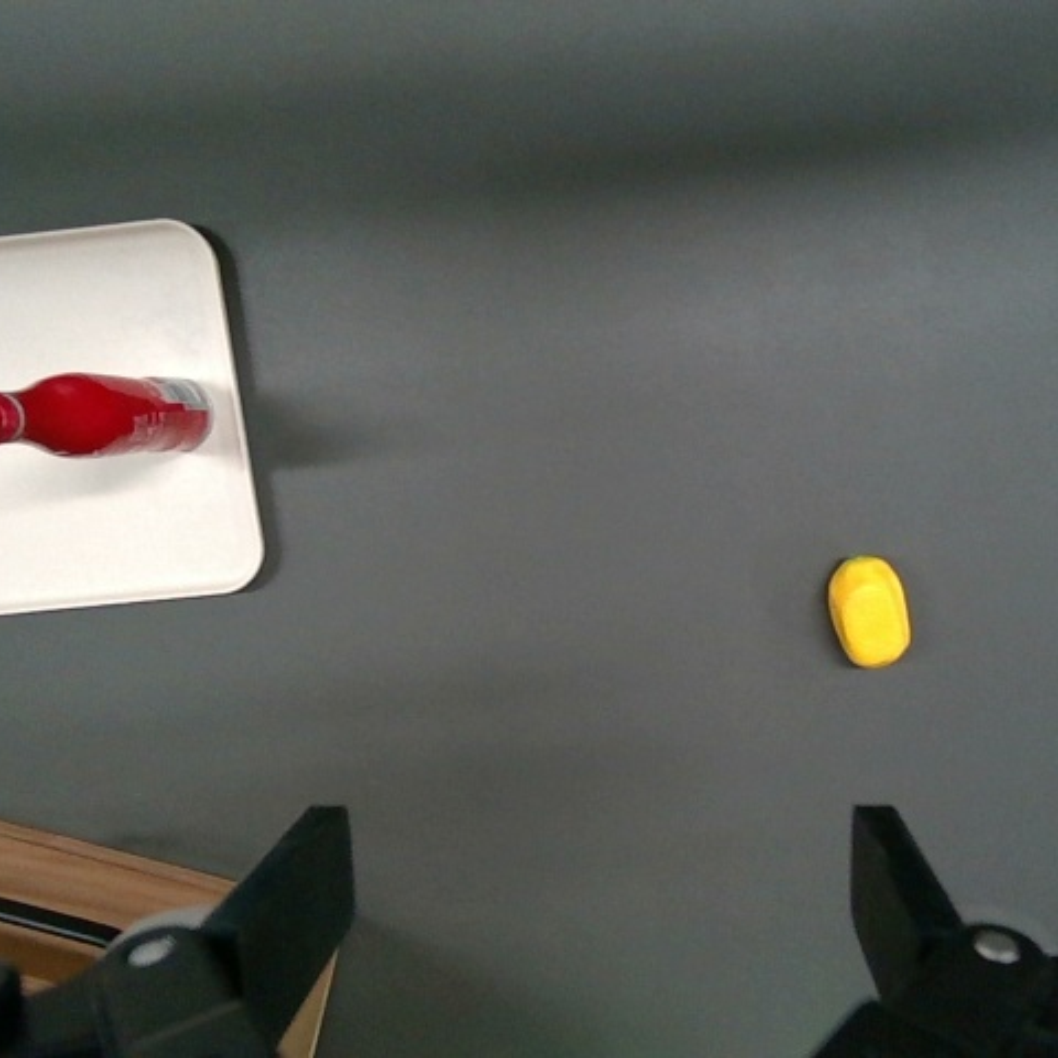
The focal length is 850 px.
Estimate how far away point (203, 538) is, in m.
0.62
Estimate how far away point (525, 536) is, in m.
0.62
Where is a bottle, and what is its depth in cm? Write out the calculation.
Pixel: (78, 413)
Edge pixels: (77, 373), (77, 455)
Size in pixels = 455 - 373 = 82 px
Actual size ≈ 4.7 cm
Depth = focal length × actual size / size in pixels = 850 × 4.7 / 82 = 48.7 cm
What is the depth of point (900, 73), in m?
0.57
